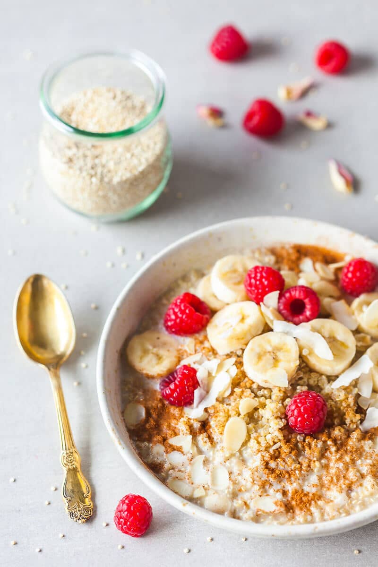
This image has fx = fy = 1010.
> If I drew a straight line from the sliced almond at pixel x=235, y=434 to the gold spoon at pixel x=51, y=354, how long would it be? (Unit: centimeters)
11.5 centimeters
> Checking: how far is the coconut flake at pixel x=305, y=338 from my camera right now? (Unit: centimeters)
49.8 centimeters
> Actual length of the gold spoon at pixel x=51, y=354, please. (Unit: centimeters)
13.5 centimeters
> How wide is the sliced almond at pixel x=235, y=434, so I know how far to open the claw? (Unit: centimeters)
1.1 centimeters
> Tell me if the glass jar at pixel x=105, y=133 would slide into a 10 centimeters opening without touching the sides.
Yes
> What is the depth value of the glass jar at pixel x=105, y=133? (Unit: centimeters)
53.8 centimeters
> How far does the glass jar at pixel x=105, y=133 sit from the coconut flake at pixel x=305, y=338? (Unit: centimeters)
15.2 centimeters
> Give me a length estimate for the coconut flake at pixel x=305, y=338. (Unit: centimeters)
3.3 centimeters
